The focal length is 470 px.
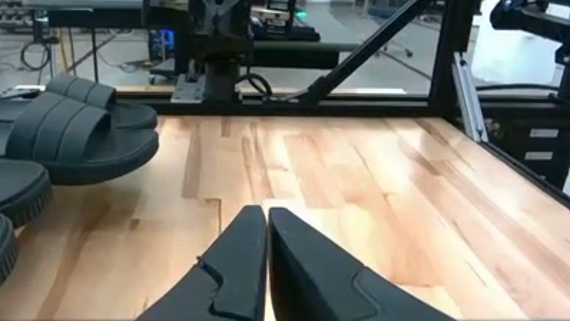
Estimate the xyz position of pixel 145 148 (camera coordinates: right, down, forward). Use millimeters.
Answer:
(-163, -14, 524)

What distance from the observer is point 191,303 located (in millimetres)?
62

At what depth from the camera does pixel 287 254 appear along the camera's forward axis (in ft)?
0.276

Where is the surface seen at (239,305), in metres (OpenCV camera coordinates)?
(-0.006, 0.019, 0.062)

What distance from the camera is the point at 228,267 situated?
0.241 feet

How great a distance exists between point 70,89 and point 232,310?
0.590 metres

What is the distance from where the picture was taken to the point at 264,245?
84mm

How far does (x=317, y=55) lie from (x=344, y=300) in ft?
2.539

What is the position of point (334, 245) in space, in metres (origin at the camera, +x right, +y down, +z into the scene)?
(0.008, 0.015, 0.086)

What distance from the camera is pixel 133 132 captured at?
1.821 feet

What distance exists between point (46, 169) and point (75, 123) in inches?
2.55

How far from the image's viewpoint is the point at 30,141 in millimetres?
465

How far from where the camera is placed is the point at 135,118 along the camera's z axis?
0.587 meters

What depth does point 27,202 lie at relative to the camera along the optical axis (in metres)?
0.381

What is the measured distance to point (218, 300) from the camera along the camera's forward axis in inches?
2.48
